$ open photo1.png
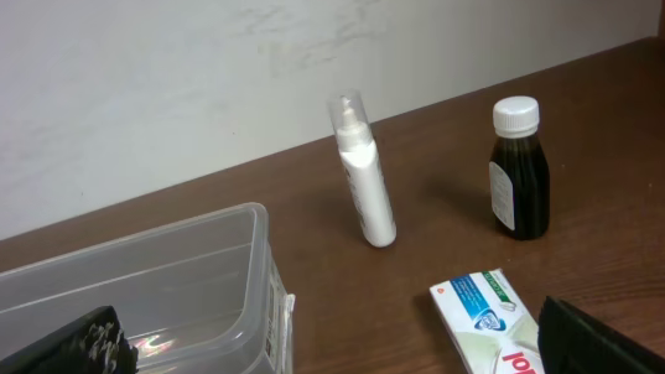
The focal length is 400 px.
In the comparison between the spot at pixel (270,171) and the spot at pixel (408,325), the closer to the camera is the spot at pixel (408,325).
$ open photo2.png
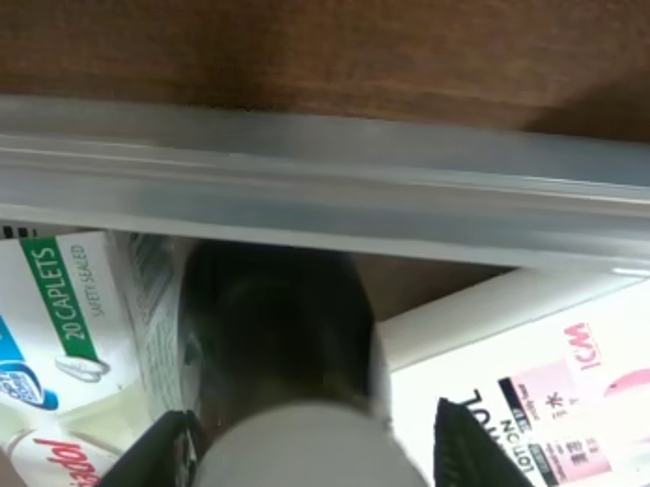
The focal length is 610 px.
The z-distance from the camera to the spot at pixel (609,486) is 0.15 meters.
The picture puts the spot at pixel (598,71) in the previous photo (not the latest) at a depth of 0.57 meters.
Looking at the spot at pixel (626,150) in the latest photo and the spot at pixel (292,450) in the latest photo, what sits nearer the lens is the spot at pixel (292,450) in the latest photo.
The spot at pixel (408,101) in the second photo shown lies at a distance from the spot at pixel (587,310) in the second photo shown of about 0.06 meters.
